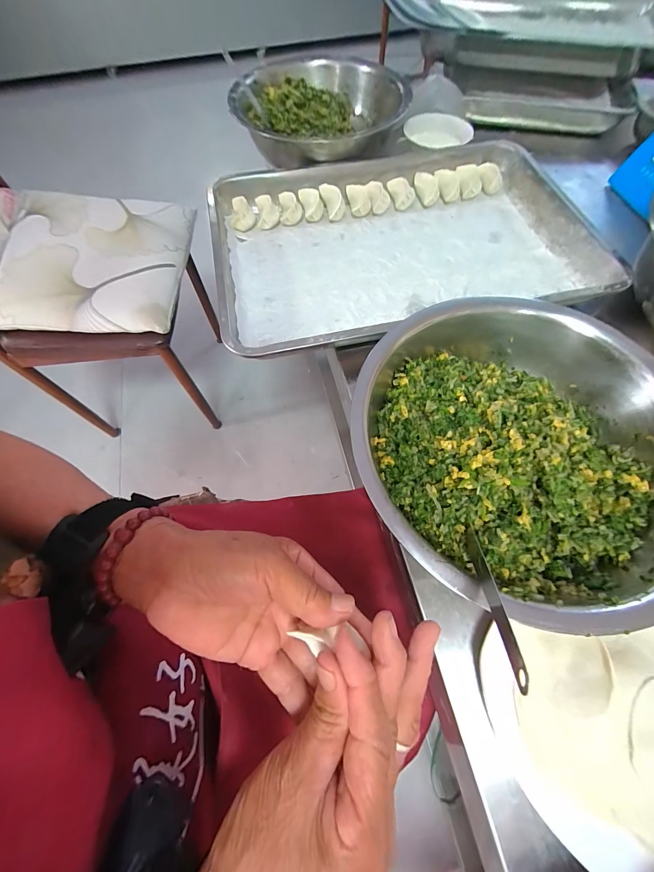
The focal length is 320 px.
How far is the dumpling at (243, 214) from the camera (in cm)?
47.8
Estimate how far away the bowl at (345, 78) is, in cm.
52.0
